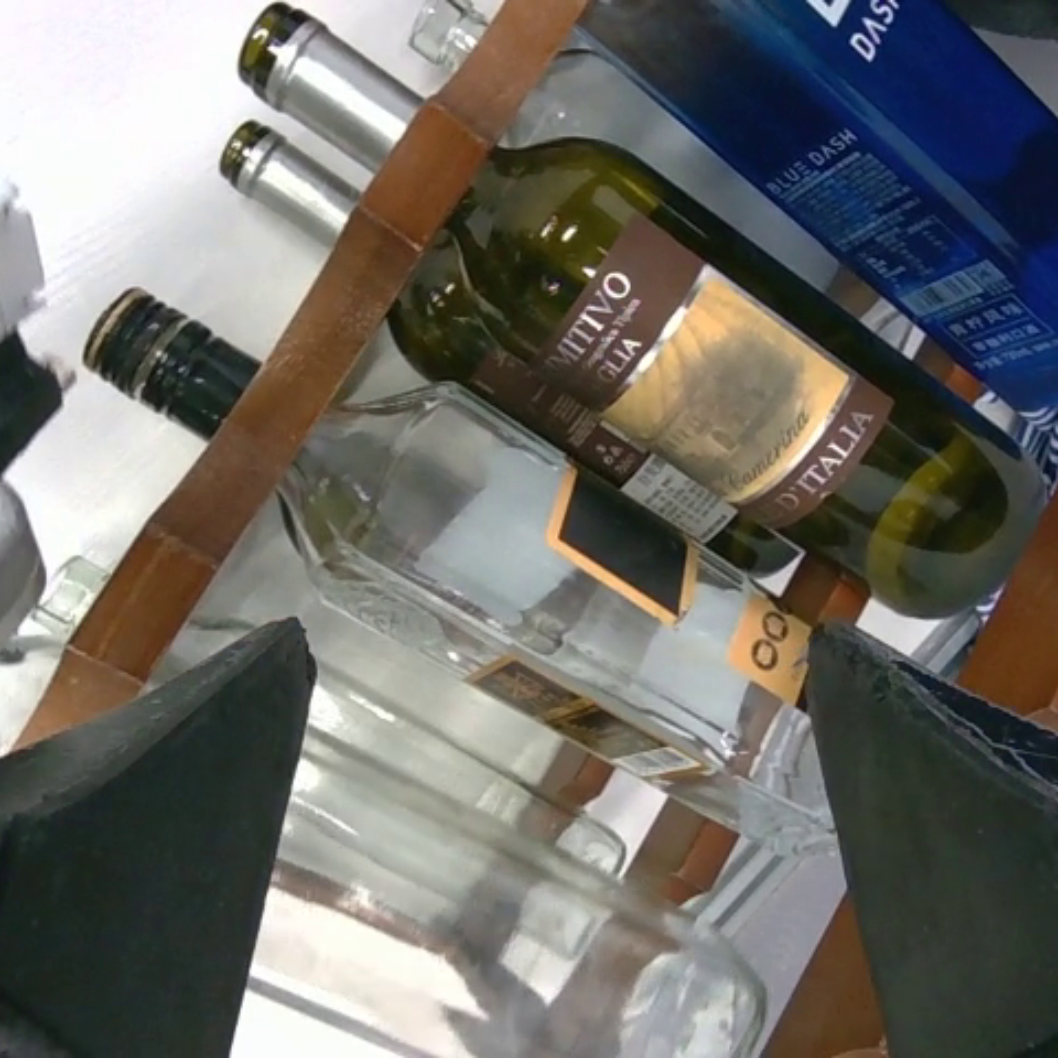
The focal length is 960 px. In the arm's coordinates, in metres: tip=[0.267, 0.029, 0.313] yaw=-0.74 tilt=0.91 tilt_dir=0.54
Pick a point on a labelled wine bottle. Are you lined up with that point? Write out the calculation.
Labelled wine bottle: at (631, 298)
Where the gripper would land if lowered vertically: (400, 578)
Offset right in the image ≈ 0.067 m
Offset up in the image ≈ 0.083 m
Image right, in the arm's axes = (cos(yaw), sin(yaw)) = (cos(-0.74), sin(-0.74)) = (0.738, -0.674)
Image up, in the arm's axes = (-sin(yaw), cos(yaw)) = (0.674, 0.738)
Move = offset right · image right + offset up · image up = 0.067 · (0.738, -0.674) + 0.083 · (0.674, 0.738) = (0.105, 0.016) m
New position = tip + move = (0.267, 0.029) + (0.105, 0.016) = (0.372, 0.045) m
Length of the move = √(0.105² + 0.016²) = 0.106 m
Lined up (within 0.02 m)? 0.106 ≥ 0.02, so no
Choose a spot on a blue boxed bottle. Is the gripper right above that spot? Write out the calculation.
Blue boxed bottle: at (854, 100)
Where the gripper would land if lowered vertically: (400, 578)
Offset right in the image ≈ 0.131 m
Offset up in the image ≈ 0.144 m
Image right, in the arm's axes = (cos(yaw), sin(yaw)) = (cos(-0.74), sin(-0.74)) = (0.738, -0.674)
Image up, in the arm's axes = (-sin(yaw), cos(yaw)) = (0.674, 0.738)
Move = offset right · image right + offset up · image up = 0.131 · (0.738, -0.674) + 0.144 · (0.674, 0.738) = (0.194, 0.018) m
New position = tip + move = (0.267, 0.029) + (0.194, 0.018) = (0.461, 0.047) m
Length of the move = √(0.194² + 0.018²) = 0.195 m
Lined up (within 0.02 m)? 0.195 ≥ 0.02, so no
